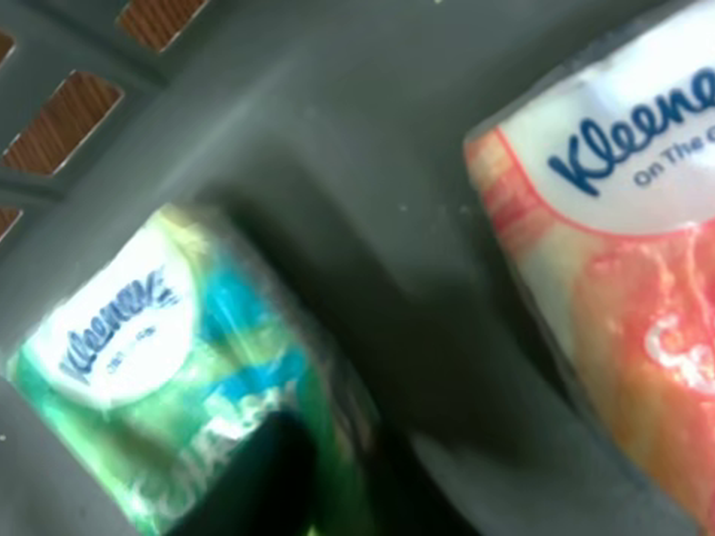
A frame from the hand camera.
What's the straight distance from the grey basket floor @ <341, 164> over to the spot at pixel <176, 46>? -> 1.6 inches.
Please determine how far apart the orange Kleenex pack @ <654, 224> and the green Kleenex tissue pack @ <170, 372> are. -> 3.2 inches.
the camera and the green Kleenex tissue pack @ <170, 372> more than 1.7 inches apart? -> Yes.
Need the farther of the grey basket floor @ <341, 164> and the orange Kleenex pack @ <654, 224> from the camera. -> The grey basket floor.
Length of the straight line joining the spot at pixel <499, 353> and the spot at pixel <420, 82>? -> 2.3 inches.
